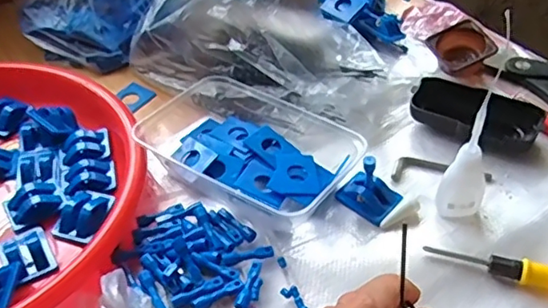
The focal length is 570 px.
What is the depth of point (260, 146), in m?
0.467
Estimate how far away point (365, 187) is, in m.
0.421
